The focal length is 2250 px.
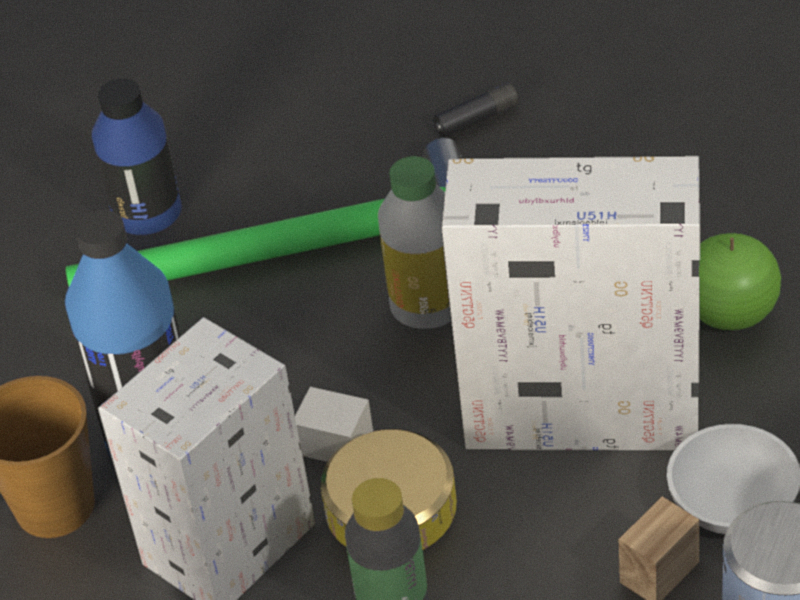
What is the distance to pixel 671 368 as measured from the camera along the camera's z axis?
141.3cm

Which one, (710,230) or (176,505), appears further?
(710,230)

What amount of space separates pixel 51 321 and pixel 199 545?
30.6 cm

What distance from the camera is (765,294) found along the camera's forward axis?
150.4 centimetres

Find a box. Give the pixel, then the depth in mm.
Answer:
[210, 463], 1327 mm

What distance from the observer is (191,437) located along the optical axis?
1.31 metres

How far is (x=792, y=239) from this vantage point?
1.59 m

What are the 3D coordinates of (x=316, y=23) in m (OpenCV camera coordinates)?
(-0.067, -0.223, 1.811)

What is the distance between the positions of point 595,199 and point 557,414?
0.573 ft

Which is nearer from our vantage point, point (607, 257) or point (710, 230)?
point (607, 257)

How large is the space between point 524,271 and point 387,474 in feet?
0.56

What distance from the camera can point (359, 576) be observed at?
136.2 centimetres

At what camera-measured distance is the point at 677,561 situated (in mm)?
1380

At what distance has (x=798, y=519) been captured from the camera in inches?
50.04

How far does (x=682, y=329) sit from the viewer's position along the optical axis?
4.550ft

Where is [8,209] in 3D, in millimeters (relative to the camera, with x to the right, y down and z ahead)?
(-295, -68, 1691)

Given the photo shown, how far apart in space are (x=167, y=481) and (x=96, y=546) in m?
0.15

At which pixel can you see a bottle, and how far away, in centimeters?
[384, 544], 133.7 centimeters

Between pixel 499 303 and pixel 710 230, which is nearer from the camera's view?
pixel 499 303
